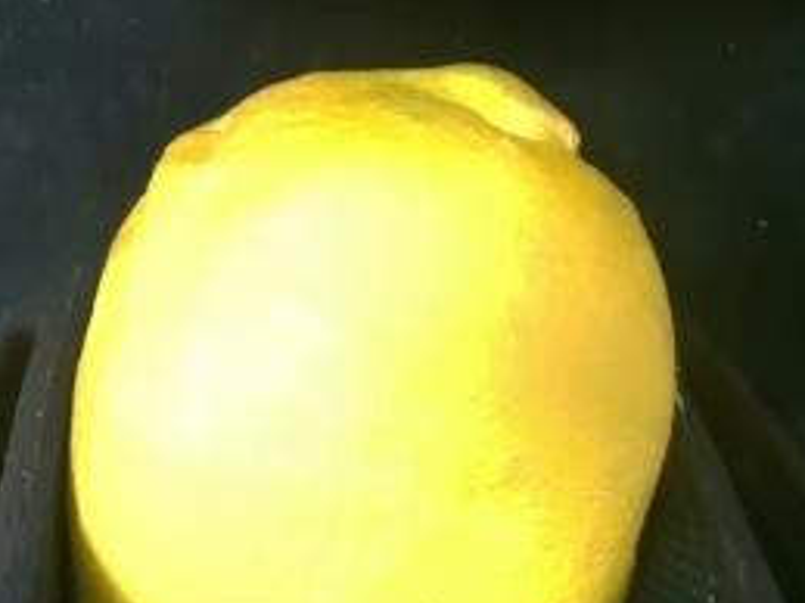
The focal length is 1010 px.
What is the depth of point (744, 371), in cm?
13.1
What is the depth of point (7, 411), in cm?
11.0
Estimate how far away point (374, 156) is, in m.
0.09
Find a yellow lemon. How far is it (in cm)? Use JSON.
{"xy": [371, 433], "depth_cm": 8.5}
